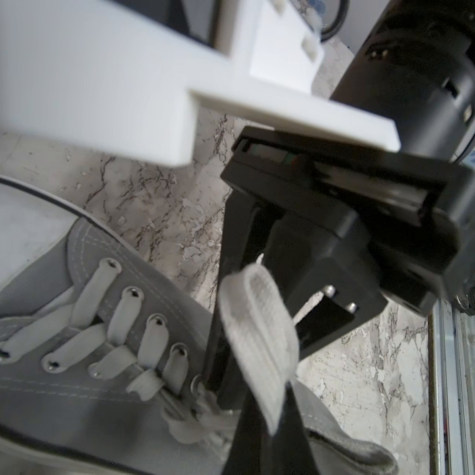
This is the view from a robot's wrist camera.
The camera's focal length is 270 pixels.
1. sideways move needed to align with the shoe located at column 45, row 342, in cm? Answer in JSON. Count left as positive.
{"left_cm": 8.7}
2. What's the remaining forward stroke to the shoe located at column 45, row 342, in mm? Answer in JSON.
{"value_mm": 14}
